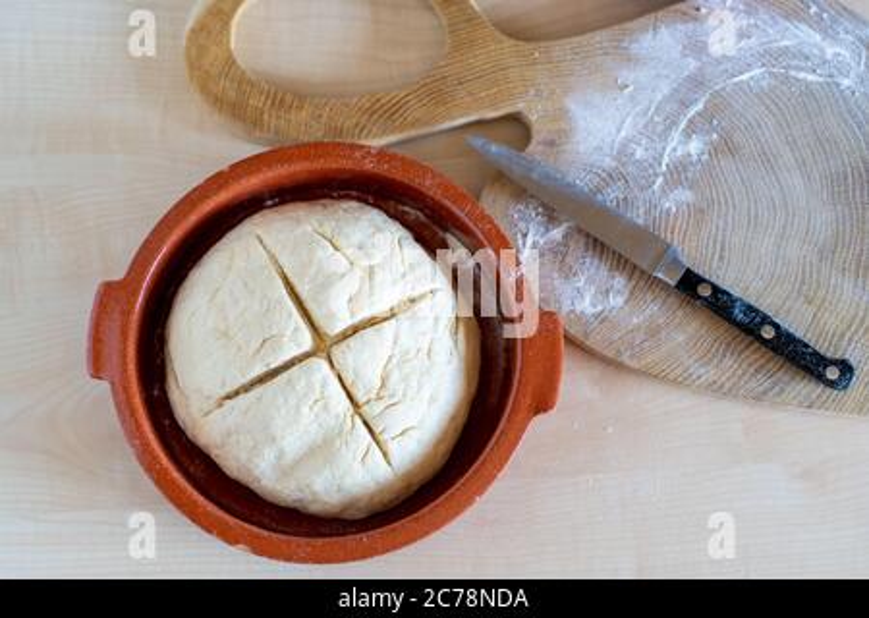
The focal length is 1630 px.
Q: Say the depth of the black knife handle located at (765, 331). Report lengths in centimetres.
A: Roughly 85.9 cm from the viewpoint.
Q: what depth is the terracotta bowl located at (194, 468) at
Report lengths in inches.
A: 31.7 in, roughly.
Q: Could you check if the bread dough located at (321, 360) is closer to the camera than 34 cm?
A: No
